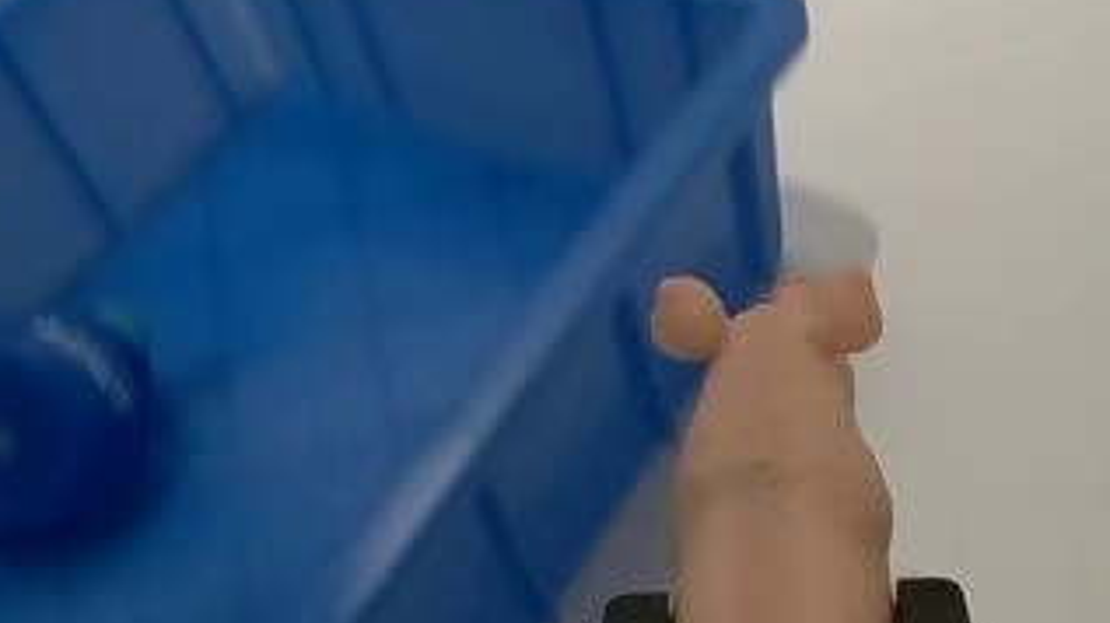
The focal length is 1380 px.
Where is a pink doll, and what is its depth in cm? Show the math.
Location: (768, 463)
Endpoints: (675, 602), (891, 593)
Span in pixels = sqrt((891 - 675)^2 + (602 - 593)^2) = 216 px
Physical span: about 2.6 cm
Distance from the camera = focal length * physical span / span in pixels = 1380 * 2.6 / 216 = 16.6 cm
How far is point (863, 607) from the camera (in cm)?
16.2
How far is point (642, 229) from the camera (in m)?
0.242
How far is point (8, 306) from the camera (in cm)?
32.5
